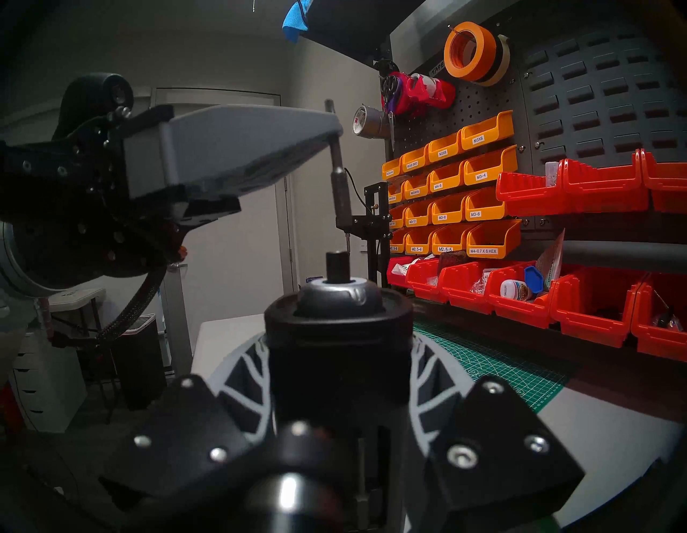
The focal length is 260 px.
Prompt: Estimate the distance from the camera to the surface at 415,164. Use a full sentence.
Response: The surface at 415,164 lies at roughly 66.8 centimeters from the camera.

Prompt: Estimate the distance from the camera to the surface at 222,71. Use a full sentence.
Response: The surface at 222,71 lies at roughly 197.4 centimeters from the camera.

Prompt: Estimate the distance from the camera to the surface at 405,323. Use a full sentence.
Response: The surface at 405,323 lies at roughly 9.3 centimeters from the camera.

Prompt: Estimate the distance from the camera to the surface at 281,197. Use a full sentence.
Response: The surface at 281,197 lies at roughly 229.8 centimeters from the camera.

Prompt: Estimate the distance from the camera to the surface at 538,283. Use a full sentence.
Response: The surface at 538,283 lies at roughly 36.8 centimeters from the camera.

Prompt: Estimate the distance from the camera to the surface at 194,425. Use a full sentence.
Response: The surface at 194,425 lies at roughly 5.7 centimeters from the camera.

